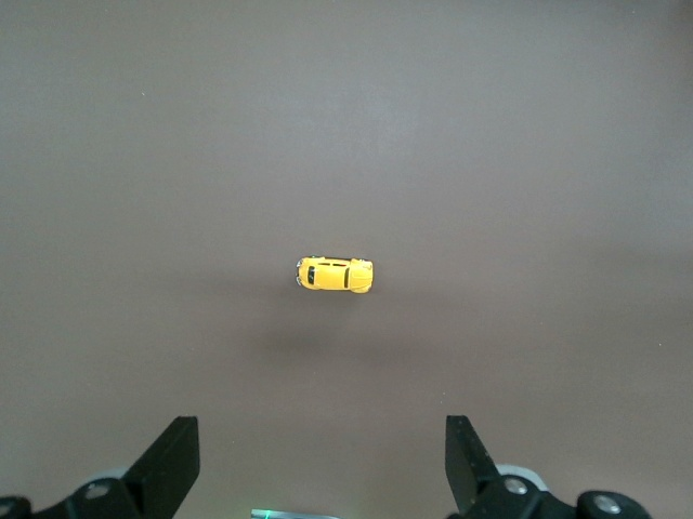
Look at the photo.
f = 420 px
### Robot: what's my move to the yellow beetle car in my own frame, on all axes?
Left 3 centimetres, then up 1 centimetre, then forward 42 centimetres.

